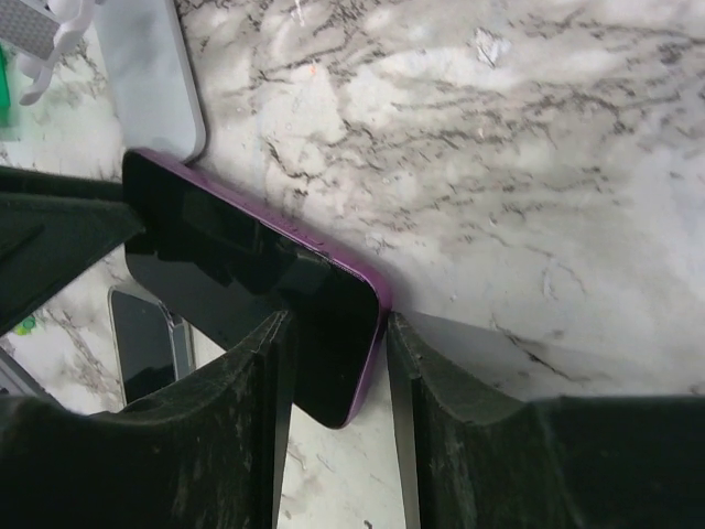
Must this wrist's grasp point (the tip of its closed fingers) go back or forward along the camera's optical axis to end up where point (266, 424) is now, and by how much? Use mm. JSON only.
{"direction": "back", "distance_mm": 50}

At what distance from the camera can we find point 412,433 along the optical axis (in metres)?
0.077

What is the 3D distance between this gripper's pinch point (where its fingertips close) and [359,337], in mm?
9

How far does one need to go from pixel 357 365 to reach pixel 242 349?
54mm

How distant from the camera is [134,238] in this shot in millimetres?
214

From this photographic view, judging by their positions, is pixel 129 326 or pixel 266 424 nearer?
pixel 266 424

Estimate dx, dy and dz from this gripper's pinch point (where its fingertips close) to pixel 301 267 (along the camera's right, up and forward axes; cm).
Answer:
(-1.4, 2.0, 0.5)

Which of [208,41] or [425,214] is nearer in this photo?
[425,214]

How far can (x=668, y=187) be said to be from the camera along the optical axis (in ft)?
0.325

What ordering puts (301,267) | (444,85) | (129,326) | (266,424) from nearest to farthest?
1. (266,424)
2. (444,85)
3. (301,267)
4. (129,326)

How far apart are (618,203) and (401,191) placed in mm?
62

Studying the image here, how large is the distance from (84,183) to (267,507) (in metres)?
0.181

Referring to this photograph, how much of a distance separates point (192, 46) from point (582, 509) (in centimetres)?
22.2

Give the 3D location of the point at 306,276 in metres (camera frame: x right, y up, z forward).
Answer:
(-0.017, -0.003, 0.154)

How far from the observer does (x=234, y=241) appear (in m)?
0.172

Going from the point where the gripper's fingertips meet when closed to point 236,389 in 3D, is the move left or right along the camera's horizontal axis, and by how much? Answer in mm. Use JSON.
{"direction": "left", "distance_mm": 17}

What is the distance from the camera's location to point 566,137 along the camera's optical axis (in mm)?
110

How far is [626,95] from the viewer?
101 mm

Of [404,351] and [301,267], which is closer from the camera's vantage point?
[404,351]

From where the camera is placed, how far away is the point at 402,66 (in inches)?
5.29

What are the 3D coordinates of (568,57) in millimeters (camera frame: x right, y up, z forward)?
(53, 52, 107)

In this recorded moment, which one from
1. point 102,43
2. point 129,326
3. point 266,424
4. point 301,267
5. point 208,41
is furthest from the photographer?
point 129,326

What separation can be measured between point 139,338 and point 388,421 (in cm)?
16.7

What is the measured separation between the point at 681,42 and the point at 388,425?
0.466 feet

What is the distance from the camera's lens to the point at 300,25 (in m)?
0.156

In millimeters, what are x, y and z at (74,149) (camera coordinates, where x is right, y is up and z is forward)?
(-191, 80, 289)

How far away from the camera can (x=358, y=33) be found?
14.2 centimetres
